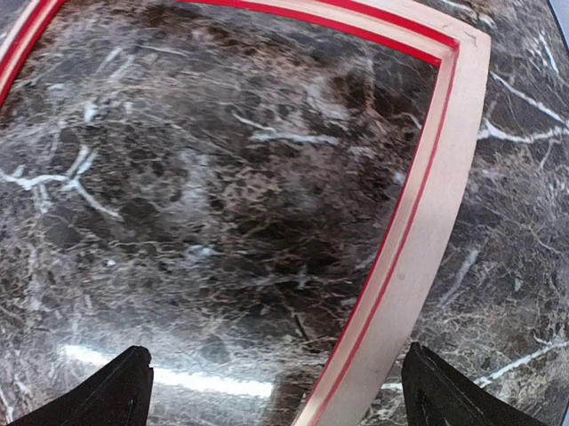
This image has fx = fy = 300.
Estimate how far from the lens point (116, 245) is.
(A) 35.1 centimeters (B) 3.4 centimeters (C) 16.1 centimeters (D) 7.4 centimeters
C
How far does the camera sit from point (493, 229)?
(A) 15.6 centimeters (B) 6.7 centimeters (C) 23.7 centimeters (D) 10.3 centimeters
A
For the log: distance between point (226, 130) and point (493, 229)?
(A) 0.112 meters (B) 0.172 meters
B
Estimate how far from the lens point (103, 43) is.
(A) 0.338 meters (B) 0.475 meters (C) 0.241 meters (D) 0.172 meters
D
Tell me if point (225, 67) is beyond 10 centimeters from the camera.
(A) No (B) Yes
B
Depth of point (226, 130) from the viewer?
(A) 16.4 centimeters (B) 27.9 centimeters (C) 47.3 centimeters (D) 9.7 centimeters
A
